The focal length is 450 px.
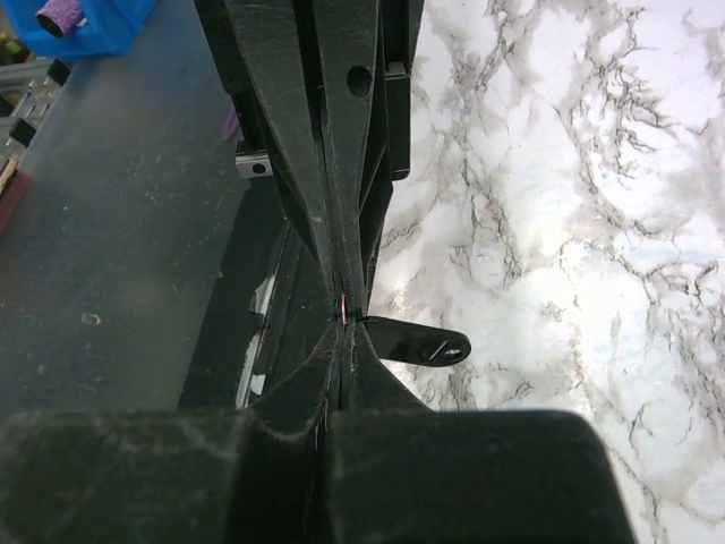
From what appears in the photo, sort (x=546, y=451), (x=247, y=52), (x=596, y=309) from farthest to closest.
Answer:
(x=596, y=309) > (x=247, y=52) > (x=546, y=451)

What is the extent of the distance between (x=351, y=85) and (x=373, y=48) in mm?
13

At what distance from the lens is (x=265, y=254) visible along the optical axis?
1.372 ft

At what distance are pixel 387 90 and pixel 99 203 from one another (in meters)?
0.475

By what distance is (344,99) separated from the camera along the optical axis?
143 millimetres

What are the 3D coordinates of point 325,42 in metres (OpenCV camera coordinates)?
(-0.012, -0.072, 0.138)

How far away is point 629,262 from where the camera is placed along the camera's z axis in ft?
1.063

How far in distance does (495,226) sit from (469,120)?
120 millimetres

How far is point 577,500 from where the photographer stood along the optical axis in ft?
0.098

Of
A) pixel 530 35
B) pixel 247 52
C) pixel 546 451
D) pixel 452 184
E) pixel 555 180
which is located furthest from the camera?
pixel 530 35

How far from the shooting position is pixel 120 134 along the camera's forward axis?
568 millimetres

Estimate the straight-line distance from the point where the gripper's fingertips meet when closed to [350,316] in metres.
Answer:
0.006

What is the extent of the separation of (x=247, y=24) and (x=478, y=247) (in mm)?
268

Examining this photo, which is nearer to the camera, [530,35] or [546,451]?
[546,451]

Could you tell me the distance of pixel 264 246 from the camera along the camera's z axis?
423 mm

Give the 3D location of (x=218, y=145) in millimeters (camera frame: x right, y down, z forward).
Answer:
(-168, -147, 505)

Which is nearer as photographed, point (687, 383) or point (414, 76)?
point (687, 383)

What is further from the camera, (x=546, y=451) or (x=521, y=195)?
(x=521, y=195)

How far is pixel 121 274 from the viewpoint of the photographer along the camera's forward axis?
18.10 inches

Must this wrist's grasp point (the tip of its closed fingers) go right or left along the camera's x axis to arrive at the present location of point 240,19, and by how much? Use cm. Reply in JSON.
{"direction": "left", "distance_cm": 3.2}

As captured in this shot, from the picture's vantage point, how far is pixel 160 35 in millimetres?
645

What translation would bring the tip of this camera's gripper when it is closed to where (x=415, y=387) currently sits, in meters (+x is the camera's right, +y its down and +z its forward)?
(0.043, 0.063, 0.180)

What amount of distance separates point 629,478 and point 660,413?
0.152 ft

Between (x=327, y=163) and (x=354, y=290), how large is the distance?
1.71 inches

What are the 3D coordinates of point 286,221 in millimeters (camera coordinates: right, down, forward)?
(-76, -51, 428)

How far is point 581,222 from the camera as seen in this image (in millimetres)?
347

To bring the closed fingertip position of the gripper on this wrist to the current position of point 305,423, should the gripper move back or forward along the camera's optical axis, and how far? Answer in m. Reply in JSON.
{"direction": "back", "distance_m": 0.077}
